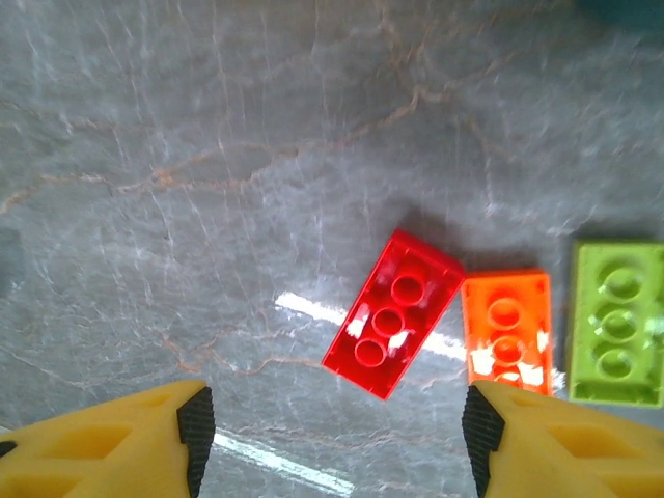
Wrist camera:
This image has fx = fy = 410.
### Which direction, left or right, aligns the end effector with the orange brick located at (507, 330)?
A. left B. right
B. right

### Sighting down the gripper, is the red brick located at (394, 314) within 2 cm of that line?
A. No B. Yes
A. No

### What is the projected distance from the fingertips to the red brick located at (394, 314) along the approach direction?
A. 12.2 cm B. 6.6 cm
B. 6.6 cm

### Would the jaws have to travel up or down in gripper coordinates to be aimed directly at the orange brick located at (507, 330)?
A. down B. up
A. down

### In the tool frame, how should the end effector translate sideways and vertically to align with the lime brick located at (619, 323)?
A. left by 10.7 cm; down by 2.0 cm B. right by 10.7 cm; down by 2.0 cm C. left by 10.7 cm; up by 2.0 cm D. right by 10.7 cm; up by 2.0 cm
B. right by 10.7 cm; down by 2.0 cm

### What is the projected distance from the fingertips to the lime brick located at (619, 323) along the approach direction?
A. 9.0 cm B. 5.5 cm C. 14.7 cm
B. 5.5 cm

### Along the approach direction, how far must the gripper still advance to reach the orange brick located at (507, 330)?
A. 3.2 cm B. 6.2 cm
B. 6.2 cm

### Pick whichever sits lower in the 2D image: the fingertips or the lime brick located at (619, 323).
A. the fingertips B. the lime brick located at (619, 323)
A. the fingertips

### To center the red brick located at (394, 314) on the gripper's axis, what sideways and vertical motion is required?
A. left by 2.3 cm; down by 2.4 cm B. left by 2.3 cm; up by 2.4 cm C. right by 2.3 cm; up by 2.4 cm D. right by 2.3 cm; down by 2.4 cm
D. right by 2.3 cm; down by 2.4 cm

